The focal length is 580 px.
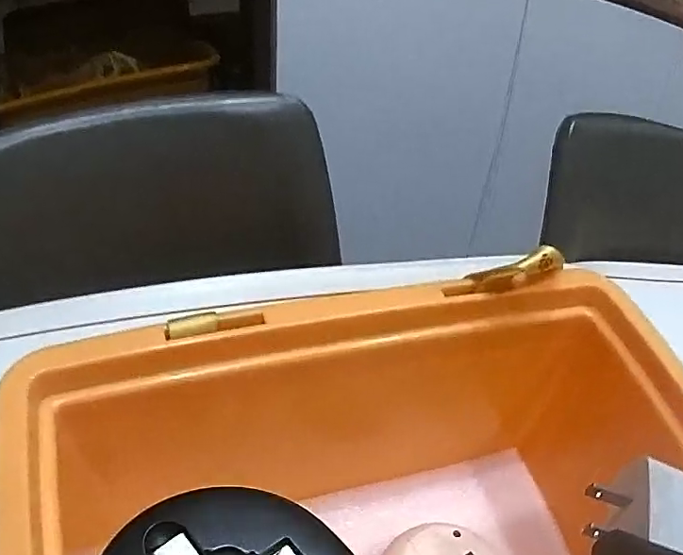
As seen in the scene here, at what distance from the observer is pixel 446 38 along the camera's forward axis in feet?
2.69

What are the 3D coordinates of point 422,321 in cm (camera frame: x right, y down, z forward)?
(3.5, 1.8, 25.2)

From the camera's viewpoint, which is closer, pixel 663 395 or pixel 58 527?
pixel 58 527

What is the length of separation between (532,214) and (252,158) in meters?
0.76

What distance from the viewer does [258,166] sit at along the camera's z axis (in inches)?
20.28

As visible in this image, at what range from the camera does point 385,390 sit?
0.26 meters

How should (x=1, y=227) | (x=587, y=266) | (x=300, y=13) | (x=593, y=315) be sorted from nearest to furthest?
(x=593, y=315)
(x=1, y=227)
(x=587, y=266)
(x=300, y=13)

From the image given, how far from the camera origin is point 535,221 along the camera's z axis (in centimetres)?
112.7

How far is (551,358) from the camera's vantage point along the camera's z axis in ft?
0.98

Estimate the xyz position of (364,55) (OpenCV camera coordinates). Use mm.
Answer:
(43, -324, 799)

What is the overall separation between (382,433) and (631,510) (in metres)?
0.16

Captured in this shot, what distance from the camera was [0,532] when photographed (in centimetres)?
14.2

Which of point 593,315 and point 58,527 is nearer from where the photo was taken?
point 58,527

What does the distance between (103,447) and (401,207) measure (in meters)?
0.83

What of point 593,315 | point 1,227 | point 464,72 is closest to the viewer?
point 593,315

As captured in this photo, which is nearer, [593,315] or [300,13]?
[593,315]

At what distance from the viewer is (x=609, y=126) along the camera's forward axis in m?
0.55

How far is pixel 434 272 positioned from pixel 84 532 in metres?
0.38

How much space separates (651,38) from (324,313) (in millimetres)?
1029

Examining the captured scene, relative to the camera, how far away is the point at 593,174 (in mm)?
548

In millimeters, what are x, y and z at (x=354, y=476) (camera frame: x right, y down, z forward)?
(8, 108, 306)

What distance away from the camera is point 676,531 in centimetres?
13.2

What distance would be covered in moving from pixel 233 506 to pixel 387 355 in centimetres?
15.7
